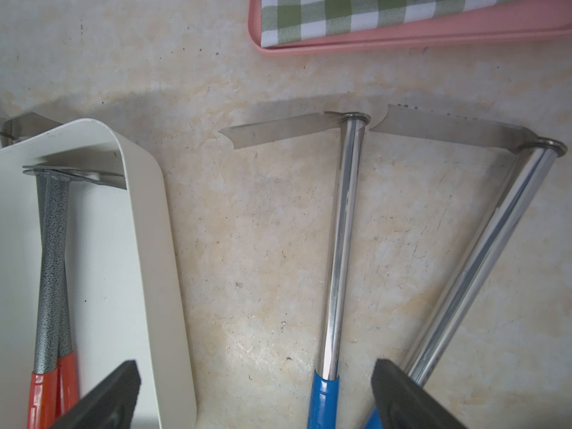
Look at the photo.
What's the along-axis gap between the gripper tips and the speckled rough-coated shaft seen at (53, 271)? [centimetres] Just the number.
17.8
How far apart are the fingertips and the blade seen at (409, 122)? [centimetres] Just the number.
24.5
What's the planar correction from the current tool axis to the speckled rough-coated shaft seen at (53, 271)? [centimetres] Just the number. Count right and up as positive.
(-25.7, -9.5)
